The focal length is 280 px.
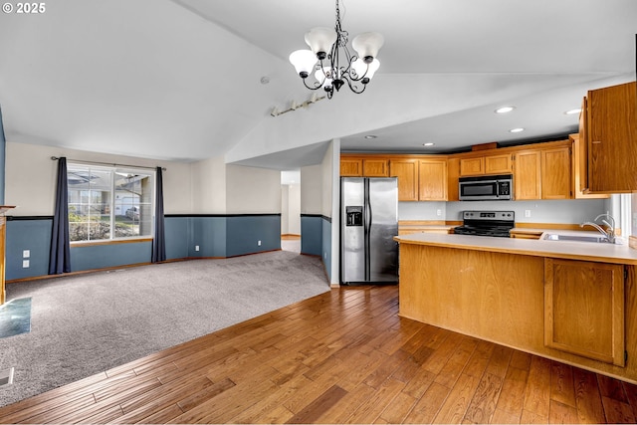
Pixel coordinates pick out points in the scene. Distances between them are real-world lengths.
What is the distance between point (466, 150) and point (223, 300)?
15.4ft

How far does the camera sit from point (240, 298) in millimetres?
3656

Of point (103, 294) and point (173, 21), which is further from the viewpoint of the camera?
point (103, 294)

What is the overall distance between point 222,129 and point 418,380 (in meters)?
5.12

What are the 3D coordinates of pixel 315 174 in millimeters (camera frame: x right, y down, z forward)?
(-88, -959, 7082)

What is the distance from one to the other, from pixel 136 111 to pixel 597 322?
5.77m

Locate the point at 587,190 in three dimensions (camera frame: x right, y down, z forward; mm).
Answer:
(2015, -164, 2090)

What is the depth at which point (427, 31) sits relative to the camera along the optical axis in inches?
73.3

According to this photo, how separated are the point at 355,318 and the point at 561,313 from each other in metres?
1.72

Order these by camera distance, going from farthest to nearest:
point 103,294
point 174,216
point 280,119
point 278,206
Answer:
1. point 278,206
2. point 174,216
3. point 280,119
4. point 103,294

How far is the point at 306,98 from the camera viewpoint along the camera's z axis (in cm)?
464

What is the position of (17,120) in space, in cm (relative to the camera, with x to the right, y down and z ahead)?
(-426, -129, 395)

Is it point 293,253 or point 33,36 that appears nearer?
point 33,36

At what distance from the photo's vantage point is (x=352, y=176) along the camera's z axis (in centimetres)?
457

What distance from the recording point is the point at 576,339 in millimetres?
2080

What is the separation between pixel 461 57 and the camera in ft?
7.09

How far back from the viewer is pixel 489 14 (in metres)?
1.59

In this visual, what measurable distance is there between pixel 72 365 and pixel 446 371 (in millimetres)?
2757

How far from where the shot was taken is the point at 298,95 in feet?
15.4

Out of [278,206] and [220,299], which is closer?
[220,299]

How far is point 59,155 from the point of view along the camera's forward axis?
16.1ft

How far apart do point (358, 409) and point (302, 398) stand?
0.35 m

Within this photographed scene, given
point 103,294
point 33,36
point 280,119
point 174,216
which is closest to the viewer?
point 33,36
